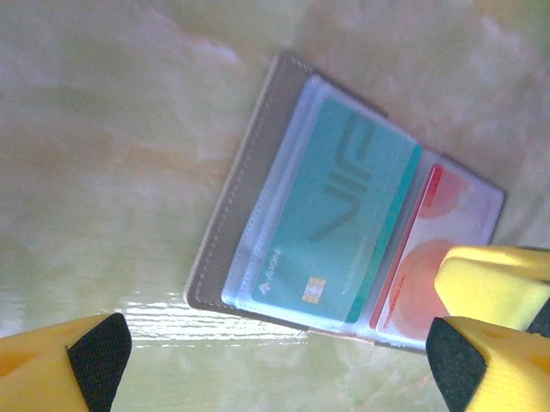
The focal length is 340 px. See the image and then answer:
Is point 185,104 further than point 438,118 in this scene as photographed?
No

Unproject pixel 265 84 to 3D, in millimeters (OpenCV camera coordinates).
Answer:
(-4, -48, 132)

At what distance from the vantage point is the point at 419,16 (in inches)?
6.25

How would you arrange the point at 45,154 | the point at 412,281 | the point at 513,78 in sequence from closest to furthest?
the point at 45,154
the point at 412,281
the point at 513,78

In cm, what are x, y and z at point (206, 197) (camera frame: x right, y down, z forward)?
(-2.6, -0.3, 12.9)

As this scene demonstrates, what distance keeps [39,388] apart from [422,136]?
0.569ft

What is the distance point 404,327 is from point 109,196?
0.147m

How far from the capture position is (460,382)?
8.4cm

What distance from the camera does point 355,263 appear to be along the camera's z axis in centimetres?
14.9

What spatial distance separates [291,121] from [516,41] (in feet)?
0.509

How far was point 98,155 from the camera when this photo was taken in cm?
11.2

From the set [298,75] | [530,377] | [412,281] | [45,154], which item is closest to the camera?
[530,377]

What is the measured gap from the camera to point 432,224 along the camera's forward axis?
0.165 meters

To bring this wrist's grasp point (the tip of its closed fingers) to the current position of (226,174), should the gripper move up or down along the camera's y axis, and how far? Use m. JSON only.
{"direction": "up", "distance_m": 0.042}

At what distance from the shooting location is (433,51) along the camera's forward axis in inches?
6.49

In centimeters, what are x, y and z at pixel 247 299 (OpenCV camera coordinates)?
(-1.1, 3.6, 13.1)

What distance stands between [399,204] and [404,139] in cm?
2.9

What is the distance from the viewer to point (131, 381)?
0.125 metres

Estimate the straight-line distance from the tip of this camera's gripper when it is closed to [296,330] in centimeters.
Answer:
6.3

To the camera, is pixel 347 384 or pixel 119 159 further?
pixel 347 384

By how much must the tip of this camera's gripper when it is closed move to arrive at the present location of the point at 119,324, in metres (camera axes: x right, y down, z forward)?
(-0.046, 0.004, 0.002)

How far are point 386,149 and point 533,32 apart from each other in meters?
0.134

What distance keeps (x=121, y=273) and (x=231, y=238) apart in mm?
41

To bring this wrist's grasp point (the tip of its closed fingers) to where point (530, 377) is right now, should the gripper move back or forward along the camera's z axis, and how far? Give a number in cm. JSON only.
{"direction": "back", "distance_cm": 3.3}

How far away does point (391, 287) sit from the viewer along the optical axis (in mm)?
160

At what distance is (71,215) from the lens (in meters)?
0.111

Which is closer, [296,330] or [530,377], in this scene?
[530,377]
